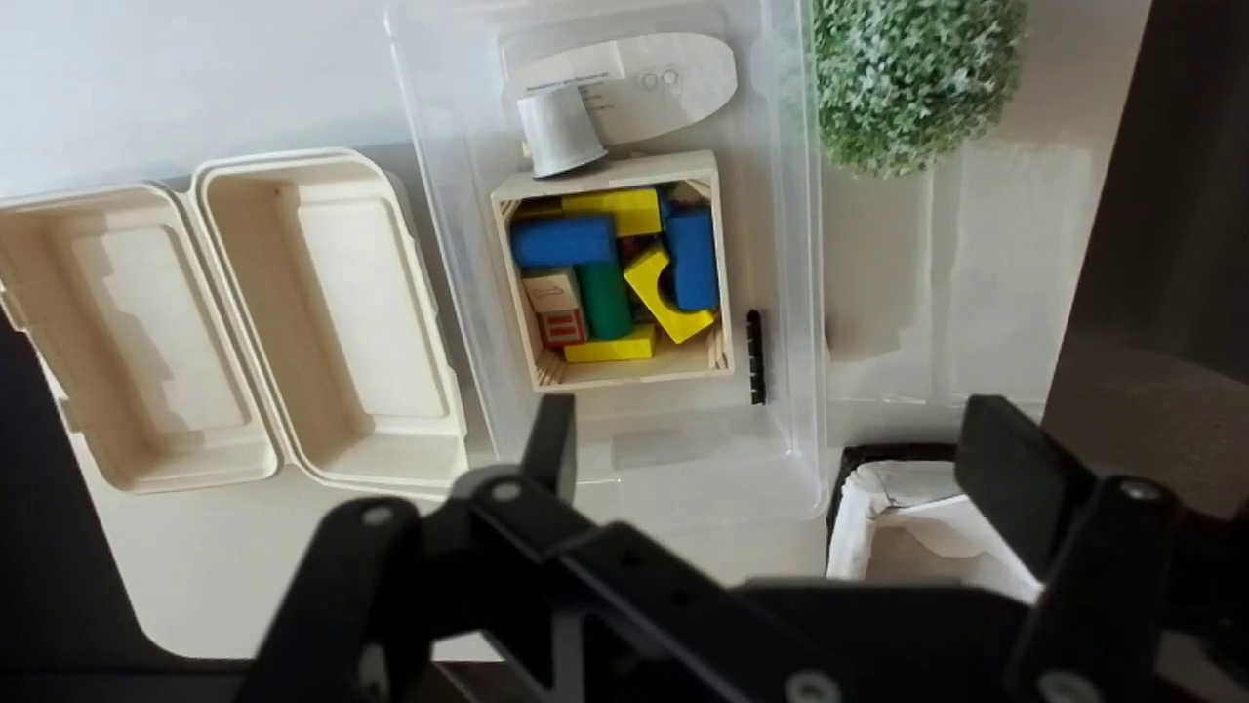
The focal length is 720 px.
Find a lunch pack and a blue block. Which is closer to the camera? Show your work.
Lunch pack: pixel (366, 312), depth ≈ 50.9 cm
Blue block: pixel (563, 240), depth ≈ 43.2 cm
Depths: 43.2 < 50.9
Closer to the camera: blue block
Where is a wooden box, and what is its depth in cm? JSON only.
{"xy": [634, 371], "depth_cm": 47.7}
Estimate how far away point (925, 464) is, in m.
0.514
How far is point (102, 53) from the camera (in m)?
0.454
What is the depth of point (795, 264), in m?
0.410
